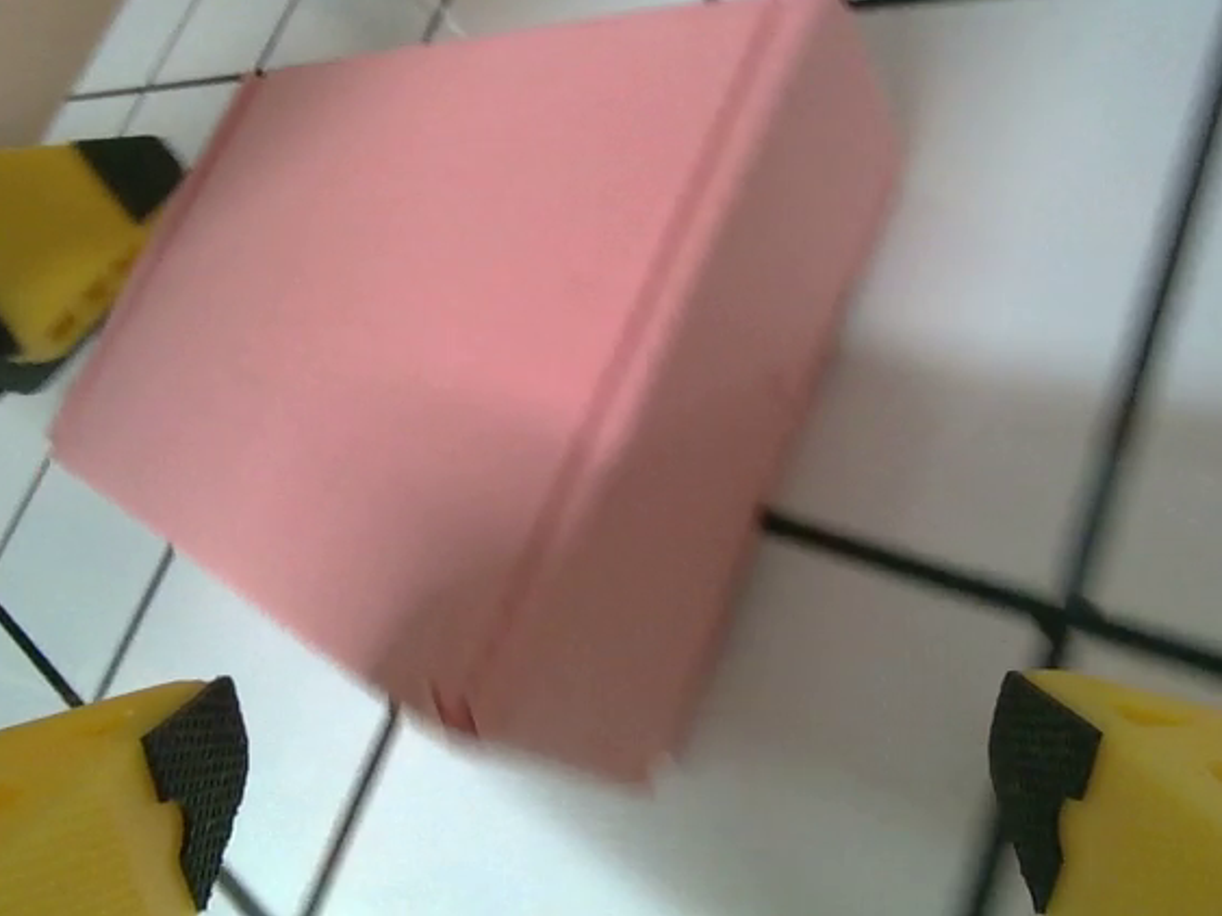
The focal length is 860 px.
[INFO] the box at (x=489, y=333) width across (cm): 10
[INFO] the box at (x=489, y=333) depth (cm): 12
